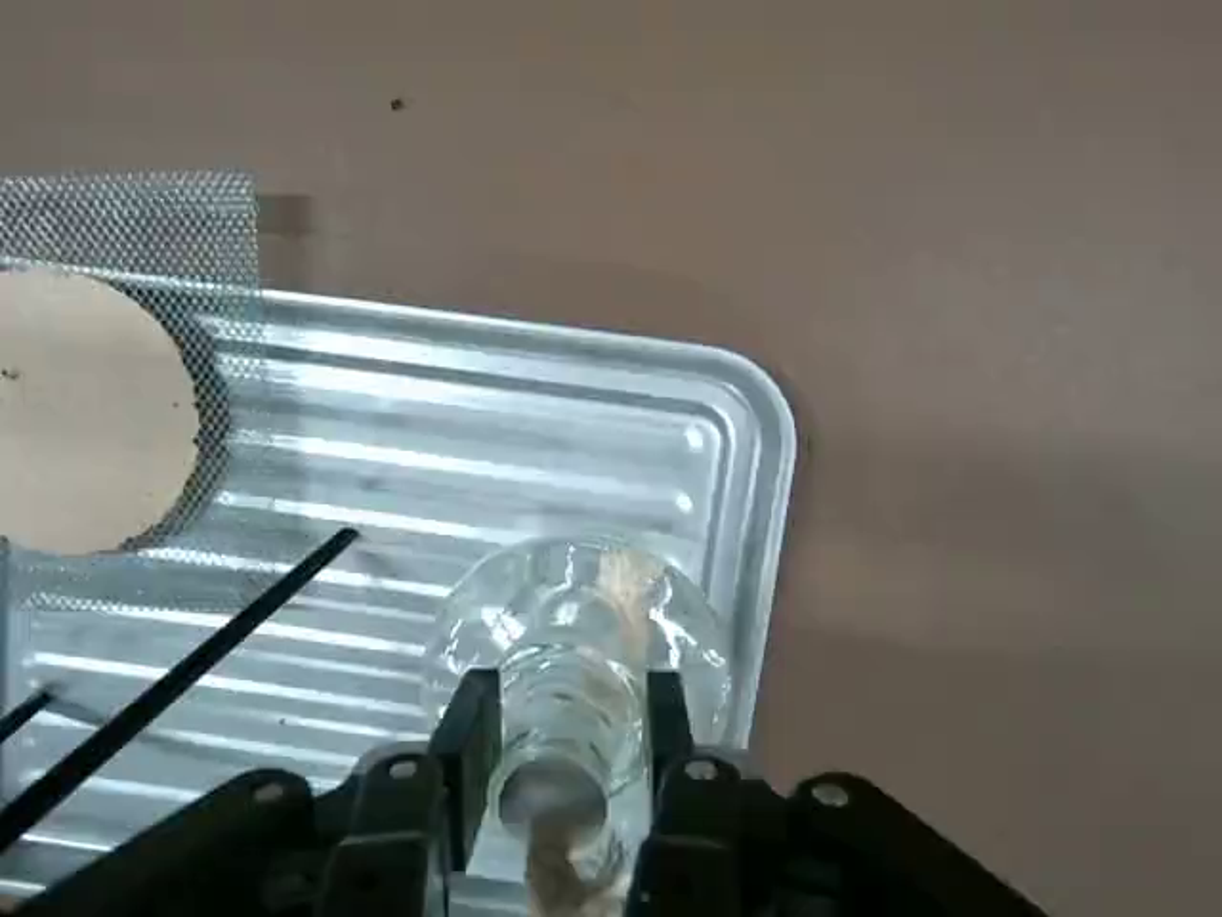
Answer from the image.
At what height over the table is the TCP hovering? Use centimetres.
7.4

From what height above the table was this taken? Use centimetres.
22.1

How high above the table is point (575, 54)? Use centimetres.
0.0

